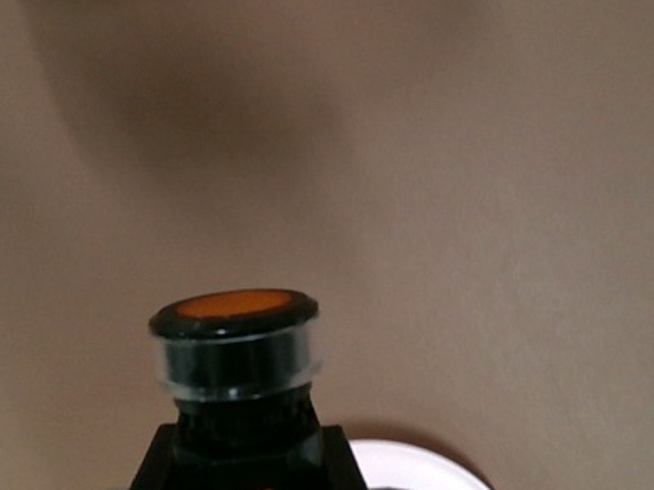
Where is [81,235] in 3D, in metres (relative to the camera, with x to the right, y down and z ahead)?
(-0.152, -0.006, 0.394)

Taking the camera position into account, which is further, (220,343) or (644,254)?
(644,254)

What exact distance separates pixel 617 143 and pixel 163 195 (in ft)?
0.86

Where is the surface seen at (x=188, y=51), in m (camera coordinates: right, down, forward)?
(-0.082, -0.115, 0.377)

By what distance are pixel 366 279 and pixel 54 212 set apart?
196 mm

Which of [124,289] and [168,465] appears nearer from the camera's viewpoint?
[168,465]

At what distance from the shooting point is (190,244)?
0.39m

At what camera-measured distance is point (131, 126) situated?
38.4 cm

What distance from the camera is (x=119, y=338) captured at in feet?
1.31

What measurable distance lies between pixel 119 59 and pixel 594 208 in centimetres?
29.0

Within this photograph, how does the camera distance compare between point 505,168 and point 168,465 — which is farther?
point 505,168

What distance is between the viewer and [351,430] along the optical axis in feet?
1.30

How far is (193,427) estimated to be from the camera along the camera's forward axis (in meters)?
0.13

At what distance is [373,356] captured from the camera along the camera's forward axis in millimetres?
390

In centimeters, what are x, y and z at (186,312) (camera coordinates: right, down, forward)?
(-2.9, 1.4, 13.5)

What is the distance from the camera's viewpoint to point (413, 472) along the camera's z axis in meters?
0.39

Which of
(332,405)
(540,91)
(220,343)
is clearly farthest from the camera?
(332,405)

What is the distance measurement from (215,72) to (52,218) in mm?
136

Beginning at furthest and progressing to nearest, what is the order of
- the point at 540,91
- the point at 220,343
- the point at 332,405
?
the point at 332,405 > the point at 540,91 > the point at 220,343

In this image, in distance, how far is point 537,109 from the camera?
368 mm

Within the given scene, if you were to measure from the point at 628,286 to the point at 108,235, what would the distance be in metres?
0.31

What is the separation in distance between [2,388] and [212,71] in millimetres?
242

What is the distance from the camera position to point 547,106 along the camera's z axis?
0.37 m
